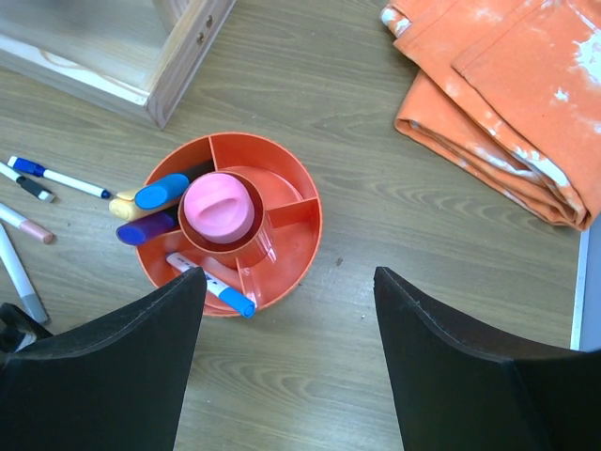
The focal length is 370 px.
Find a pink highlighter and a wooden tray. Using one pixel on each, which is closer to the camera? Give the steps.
Pink highlighter: pixel (218, 205), depth ≈ 22.8 cm
Wooden tray: pixel (178, 56), depth ≈ 37.8 cm
Depths: 22.8 < 37.8
Answer: pink highlighter
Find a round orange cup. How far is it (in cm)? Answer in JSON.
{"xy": [300, 235], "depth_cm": 35.8}
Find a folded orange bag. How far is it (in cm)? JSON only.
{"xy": [507, 103], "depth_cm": 38.5}
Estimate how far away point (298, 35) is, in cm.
43.8
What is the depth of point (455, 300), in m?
0.38
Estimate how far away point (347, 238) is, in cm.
38.7
